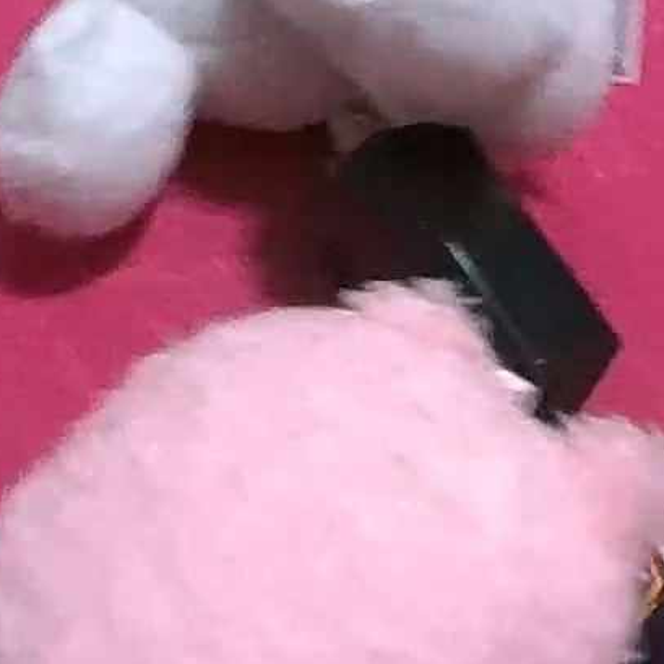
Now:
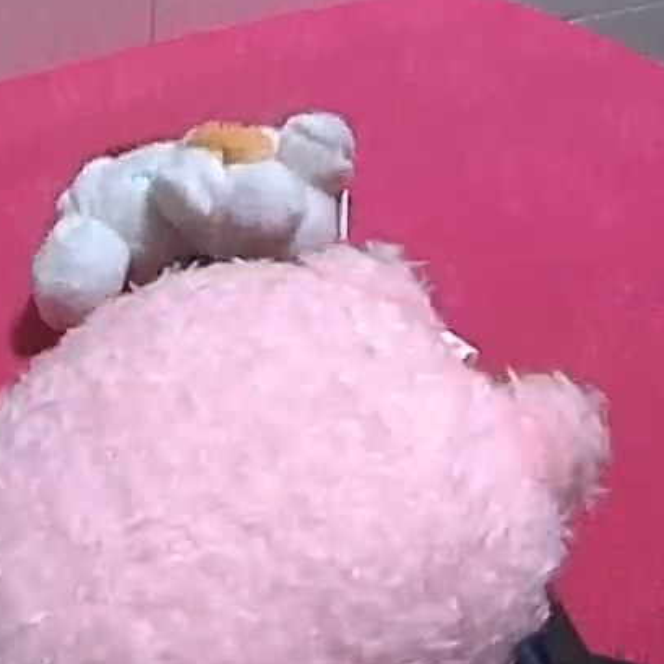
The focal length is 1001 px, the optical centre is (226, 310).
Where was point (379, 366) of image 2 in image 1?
moved
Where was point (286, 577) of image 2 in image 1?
moved
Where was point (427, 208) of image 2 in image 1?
out of view
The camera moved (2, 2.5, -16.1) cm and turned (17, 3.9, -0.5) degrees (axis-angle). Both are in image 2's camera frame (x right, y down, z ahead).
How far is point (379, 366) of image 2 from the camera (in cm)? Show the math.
Same point in image 1: it moved, so can't triangulate
Depth ≈ 10.1 cm
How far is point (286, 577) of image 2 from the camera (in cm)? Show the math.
Same point in image 1: it moved, so can't triangulate
Depth ≈ 8.8 cm
